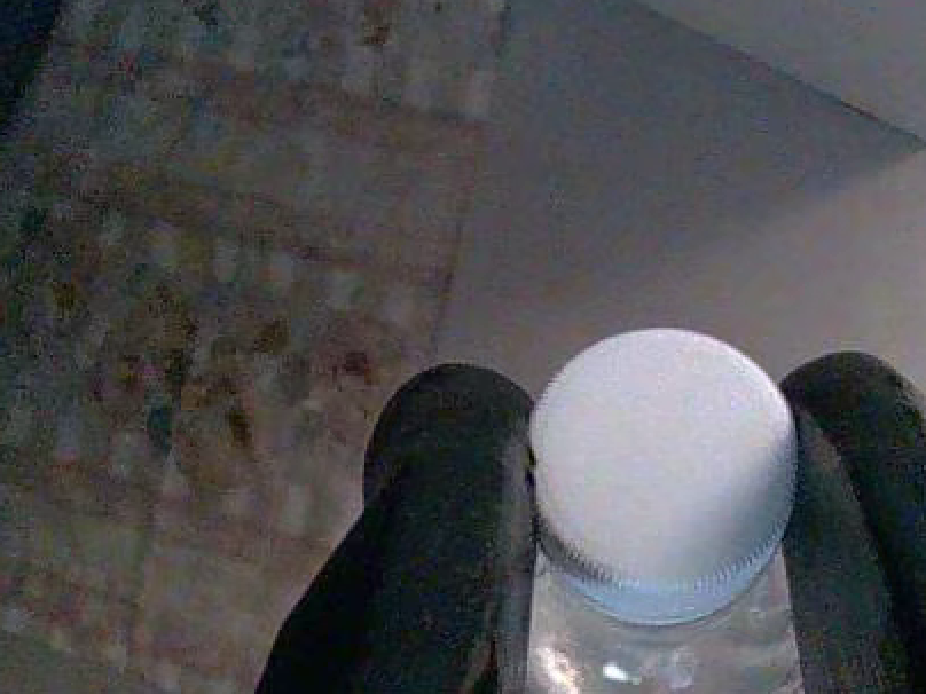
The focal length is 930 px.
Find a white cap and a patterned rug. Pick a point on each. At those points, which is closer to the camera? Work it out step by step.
White cap: at (663, 436), depth ≈ 9.1 cm
Patterned rug: at (234, 161), depth ≈ 70.8 cm
Compare the depths: 9.1 < 70.8
Answer: white cap
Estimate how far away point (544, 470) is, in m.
0.090
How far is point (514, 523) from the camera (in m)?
0.075
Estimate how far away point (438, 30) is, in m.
0.682
